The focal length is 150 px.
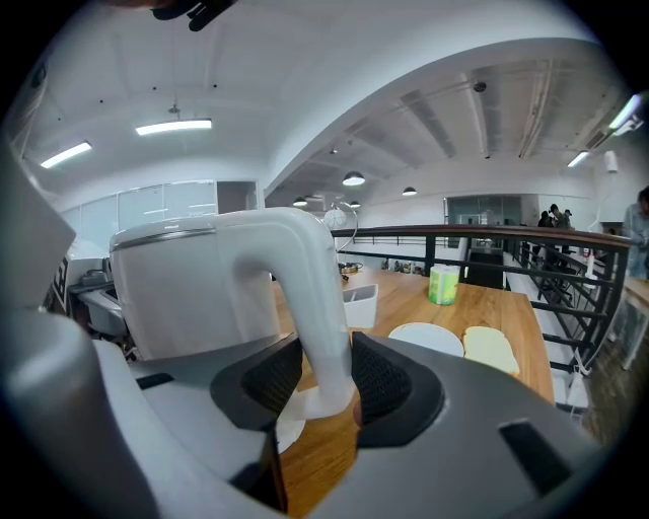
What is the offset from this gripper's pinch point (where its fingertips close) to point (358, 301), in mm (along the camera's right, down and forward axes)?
(83, 46, 236)

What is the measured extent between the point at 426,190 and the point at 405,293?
6488mm

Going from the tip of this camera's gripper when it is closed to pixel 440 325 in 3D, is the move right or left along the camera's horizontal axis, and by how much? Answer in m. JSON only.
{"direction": "right", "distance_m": 0.292}

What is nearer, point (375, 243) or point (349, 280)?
point (349, 280)

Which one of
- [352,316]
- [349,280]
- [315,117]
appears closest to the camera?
[352,316]

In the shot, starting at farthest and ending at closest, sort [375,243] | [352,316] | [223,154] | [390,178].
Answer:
1. [375,243]
2. [390,178]
3. [223,154]
4. [352,316]

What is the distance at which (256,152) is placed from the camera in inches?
118.37

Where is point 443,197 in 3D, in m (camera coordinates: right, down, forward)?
(4.398, -2.298, 4.664)

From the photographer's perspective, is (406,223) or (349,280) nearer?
(349,280)

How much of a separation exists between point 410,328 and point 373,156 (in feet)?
18.47

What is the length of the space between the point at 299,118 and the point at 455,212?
597.9cm

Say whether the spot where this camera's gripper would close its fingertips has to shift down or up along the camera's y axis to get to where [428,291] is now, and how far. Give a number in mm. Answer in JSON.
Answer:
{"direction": "down", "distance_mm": 71}

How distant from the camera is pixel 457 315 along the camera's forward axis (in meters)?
0.33

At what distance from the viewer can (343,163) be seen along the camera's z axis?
15.936 feet

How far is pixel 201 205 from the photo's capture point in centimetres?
260.3

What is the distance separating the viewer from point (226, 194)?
10.659 ft

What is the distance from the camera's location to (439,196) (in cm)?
479.4

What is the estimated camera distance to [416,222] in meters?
5.80

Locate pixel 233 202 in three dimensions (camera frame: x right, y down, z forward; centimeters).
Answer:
(-234.7, -144.3, 344.3)

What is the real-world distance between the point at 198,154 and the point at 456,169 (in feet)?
24.92

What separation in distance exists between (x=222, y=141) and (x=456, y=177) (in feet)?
23.40

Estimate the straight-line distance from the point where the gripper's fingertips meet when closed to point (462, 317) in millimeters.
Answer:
443

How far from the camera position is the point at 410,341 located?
0.918 ft

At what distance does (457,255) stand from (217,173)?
7.94 metres

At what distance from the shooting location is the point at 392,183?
19.827 ft

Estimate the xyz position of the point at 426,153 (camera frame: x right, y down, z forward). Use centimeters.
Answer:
(339.2, -354.7, 401.2)

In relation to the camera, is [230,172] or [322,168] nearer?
[230,172]
